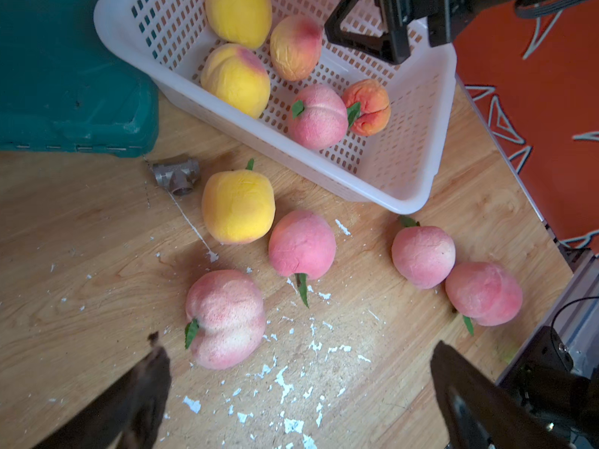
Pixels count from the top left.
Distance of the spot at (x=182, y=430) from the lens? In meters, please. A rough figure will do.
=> 0.25 m
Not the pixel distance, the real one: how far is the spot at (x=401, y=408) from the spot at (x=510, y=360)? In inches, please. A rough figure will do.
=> 8 in
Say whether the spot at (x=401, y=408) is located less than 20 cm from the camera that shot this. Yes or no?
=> no
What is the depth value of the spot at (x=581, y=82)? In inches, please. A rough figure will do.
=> 17 in
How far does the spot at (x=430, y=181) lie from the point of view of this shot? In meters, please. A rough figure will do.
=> 0.27 m
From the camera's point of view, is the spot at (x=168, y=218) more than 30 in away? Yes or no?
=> no
